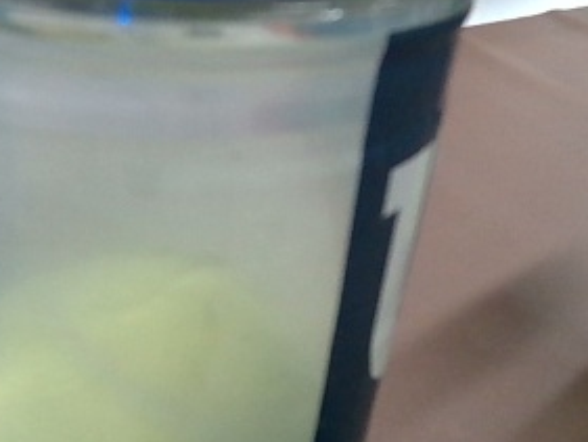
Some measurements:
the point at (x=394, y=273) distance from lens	9.6 centimetres
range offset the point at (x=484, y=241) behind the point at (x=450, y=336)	7.7 centimetres
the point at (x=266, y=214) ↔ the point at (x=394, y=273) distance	2.3 centimetres
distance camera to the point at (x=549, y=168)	55.8 centimetres
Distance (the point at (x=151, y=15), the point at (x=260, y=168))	1.8 centimetres
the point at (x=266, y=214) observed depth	7.9 centimetres
